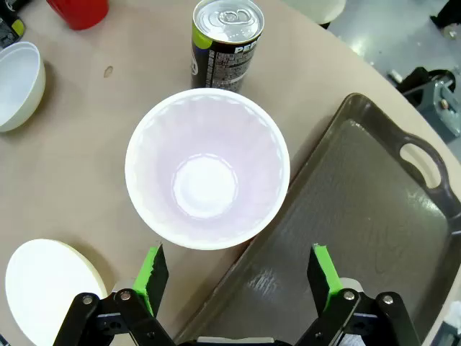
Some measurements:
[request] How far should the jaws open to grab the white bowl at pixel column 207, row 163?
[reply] 3.8 inches
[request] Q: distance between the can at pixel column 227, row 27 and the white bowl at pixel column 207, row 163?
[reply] 4.9 inches
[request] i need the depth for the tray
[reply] 10.5 inches
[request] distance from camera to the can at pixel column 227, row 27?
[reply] 6.2 inches
